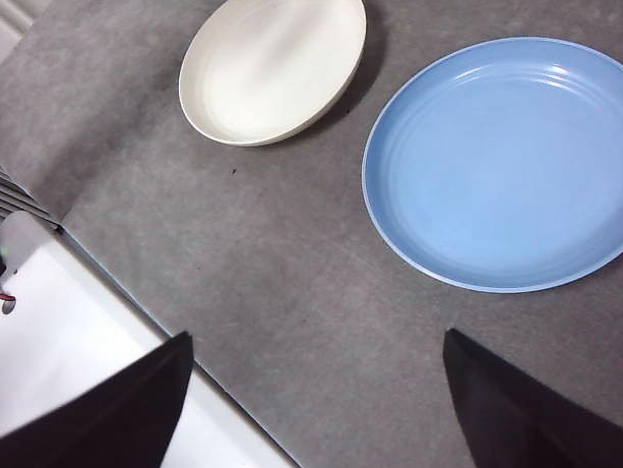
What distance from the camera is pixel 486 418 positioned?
97 millimetres

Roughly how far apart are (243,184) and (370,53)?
0.558 ft

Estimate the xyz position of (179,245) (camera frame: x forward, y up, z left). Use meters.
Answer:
(0.434, -0.011, 0.124)

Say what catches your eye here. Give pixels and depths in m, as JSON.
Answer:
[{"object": "blue plate", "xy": [503, 161], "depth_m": 0.343}, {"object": "white plate", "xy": [274, 64], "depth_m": 0.461}]

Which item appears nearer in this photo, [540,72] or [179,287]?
[540,72]

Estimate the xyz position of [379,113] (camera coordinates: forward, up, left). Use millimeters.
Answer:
(400, 105, -60)

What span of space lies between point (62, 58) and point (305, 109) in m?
0.404

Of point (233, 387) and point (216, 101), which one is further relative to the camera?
point (216, 101)

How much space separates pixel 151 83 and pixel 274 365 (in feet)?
1.195

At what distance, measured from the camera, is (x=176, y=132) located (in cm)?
49.2

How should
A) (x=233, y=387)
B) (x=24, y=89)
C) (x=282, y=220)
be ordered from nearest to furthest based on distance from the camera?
1. (x=233, y=387)
2. (x=282, y=220)
3. (x=24, y=89)

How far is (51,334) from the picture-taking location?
45.1 cm

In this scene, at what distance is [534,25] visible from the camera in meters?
0.373

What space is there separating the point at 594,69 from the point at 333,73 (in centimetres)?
20.8

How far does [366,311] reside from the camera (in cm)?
34.4

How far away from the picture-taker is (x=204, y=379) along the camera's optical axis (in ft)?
1.230

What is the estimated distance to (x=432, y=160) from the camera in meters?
0.361

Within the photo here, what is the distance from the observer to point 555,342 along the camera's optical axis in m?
0.290
